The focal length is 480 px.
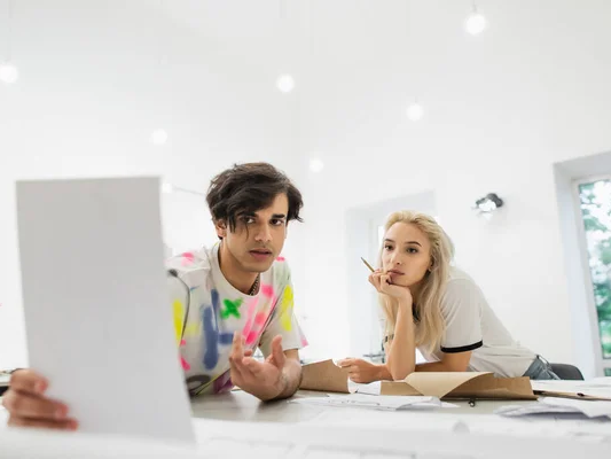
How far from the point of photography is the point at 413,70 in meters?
4.65

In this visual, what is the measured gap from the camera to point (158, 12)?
14.7ft

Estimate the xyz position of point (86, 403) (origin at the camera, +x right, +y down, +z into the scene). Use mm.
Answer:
(-192, 152, 420)

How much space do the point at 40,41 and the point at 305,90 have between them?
2.85m

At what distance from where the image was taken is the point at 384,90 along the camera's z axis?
4.90m

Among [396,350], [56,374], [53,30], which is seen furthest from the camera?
[53,30]

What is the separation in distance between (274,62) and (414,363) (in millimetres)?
4481

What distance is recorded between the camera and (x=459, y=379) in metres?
0.88

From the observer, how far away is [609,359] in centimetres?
355

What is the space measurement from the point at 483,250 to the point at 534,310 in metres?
0.60

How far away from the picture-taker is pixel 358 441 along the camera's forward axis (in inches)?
17.8

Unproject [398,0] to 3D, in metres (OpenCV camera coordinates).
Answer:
(0.81, -2.01, 4.27)

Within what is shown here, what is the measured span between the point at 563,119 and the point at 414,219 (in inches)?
99.7

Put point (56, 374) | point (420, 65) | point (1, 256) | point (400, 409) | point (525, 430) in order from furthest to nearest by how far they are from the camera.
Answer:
1. point (420, 65)
2. point (1, 256)
3. point (400, 409)
4. point (525, 430)
5. point (56, 374)

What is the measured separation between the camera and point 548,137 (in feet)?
12.0

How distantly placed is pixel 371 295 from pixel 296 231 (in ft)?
3.64

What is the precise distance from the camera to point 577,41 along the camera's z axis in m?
3.58

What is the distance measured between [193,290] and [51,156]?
9.82ft

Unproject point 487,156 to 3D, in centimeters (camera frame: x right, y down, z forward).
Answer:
(149, -59, 398)

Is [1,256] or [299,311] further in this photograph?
[299,311]

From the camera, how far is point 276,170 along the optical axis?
47.9 inches

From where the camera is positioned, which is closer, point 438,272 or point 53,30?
point 438,272

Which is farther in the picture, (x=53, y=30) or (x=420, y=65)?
(x=420, y=65)
